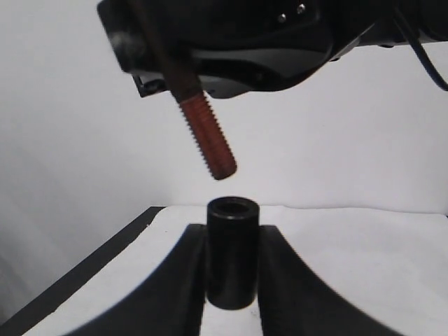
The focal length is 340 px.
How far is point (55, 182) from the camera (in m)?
0.93
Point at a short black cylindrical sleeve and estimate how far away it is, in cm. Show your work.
Pixel: (232, 245)
Edges: (233, 197), (233, 309)
Size in the image = 309 - 197 = 112 px
Physical size ≈ 3.6 cm
Depth = focal length × physical size / size in the image = 340 × 3.6 / 112 = 10.9 cm
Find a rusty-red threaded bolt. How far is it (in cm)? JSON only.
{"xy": [208, 140], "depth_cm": 10.3}
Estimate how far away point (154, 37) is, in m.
0.10
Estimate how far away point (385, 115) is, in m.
0.60
